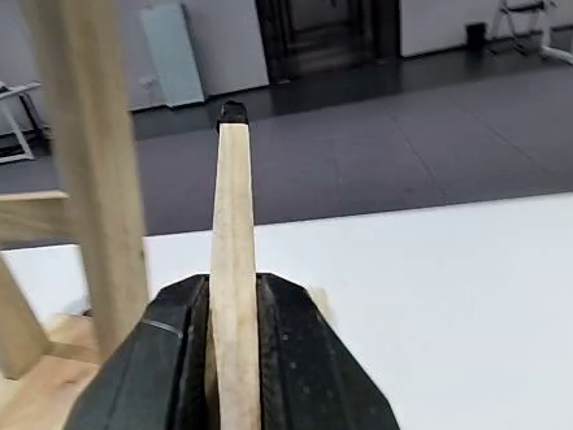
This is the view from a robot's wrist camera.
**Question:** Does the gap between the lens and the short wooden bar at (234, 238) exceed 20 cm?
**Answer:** no

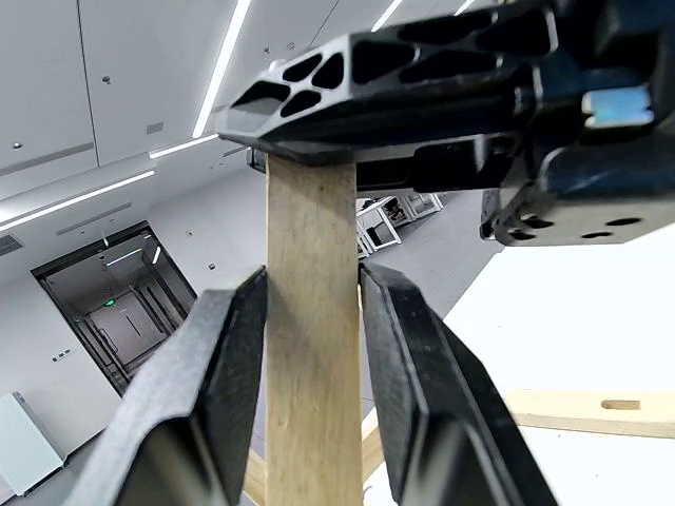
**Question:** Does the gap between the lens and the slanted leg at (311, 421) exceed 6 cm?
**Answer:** yes

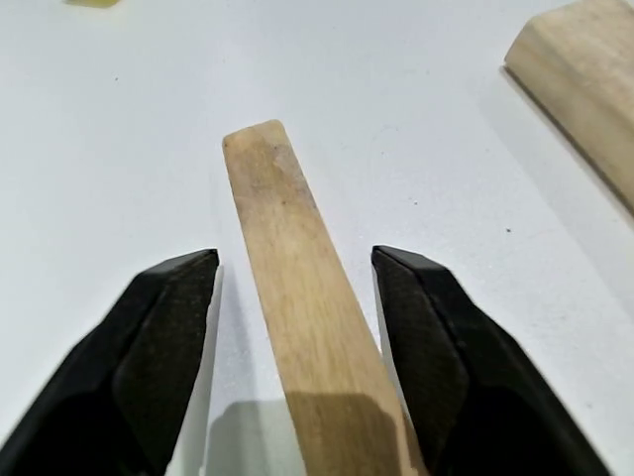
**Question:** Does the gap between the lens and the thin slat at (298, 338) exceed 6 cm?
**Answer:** yes

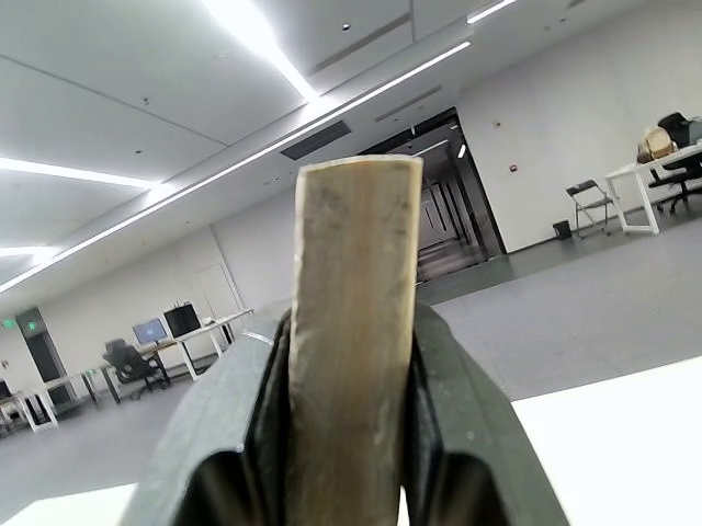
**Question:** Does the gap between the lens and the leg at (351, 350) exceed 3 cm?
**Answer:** yes

